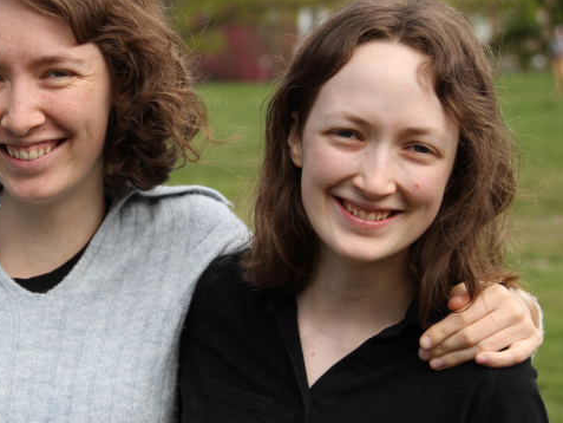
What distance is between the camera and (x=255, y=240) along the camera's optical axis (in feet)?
6.89

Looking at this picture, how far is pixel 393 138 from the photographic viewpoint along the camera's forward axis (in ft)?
6.13

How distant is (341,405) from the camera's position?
1872mm

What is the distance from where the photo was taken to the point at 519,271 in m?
2.15

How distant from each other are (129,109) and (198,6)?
113 ft

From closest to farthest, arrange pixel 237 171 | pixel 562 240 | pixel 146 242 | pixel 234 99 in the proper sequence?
pixel 146 242 → pixel 562 240 → pixel 237 171 → pixel 234 99

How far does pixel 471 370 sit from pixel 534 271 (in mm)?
7392

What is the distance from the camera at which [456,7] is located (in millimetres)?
2186

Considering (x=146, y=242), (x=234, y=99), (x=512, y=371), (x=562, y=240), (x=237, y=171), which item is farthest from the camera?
(x=234, y=99)

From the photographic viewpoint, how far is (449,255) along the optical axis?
1954mm

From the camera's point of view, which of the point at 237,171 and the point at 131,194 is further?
the point at 237,171

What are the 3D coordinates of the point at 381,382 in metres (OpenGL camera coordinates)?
(0.18, -0.31, -1.88)

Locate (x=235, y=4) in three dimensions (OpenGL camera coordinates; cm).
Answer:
(-160, 718, -3580)

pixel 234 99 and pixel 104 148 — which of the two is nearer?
pixel 104 148

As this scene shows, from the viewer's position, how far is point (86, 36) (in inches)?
78.4

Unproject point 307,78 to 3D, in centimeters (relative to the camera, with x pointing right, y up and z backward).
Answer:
(5, 25, -199)

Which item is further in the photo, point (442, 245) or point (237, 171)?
point (237, 171)

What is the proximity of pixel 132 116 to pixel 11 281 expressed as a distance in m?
0.43

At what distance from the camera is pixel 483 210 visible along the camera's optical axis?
1996mm

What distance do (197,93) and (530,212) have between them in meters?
9.50

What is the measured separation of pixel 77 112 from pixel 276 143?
0.42m

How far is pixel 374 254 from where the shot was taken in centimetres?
189

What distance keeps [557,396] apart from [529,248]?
390 centimetres
